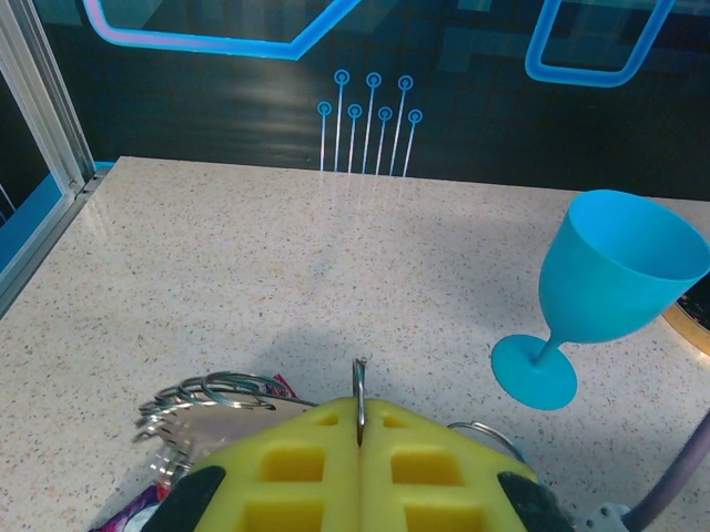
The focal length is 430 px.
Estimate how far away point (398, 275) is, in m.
0.452
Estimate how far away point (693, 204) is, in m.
0.599
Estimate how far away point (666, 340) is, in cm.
41.9
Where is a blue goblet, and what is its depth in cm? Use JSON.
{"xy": [590, 270], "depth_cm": 25.5}
